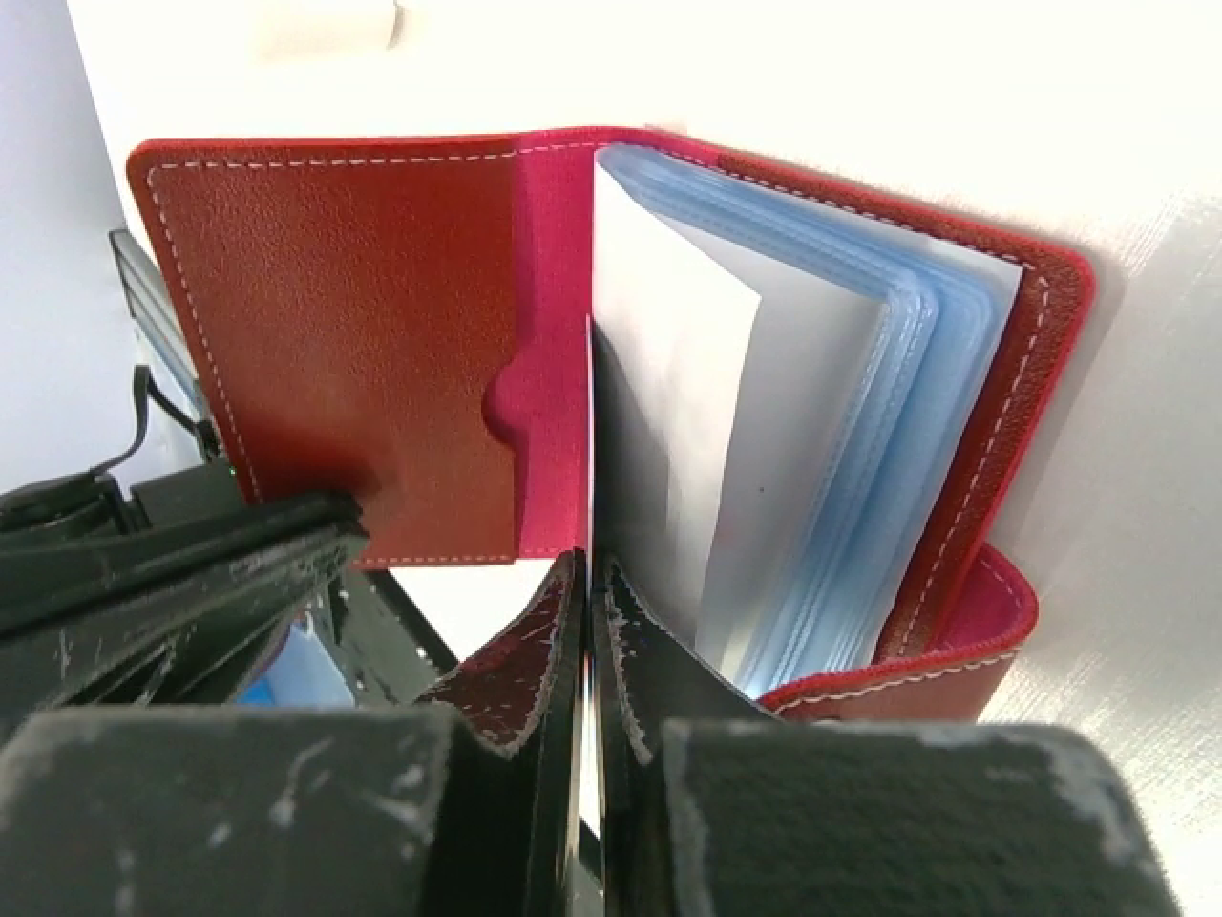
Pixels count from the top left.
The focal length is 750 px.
nearer to lens (the wallet / the red card holder): the wallet
the wallet max extent: 14.0 cm
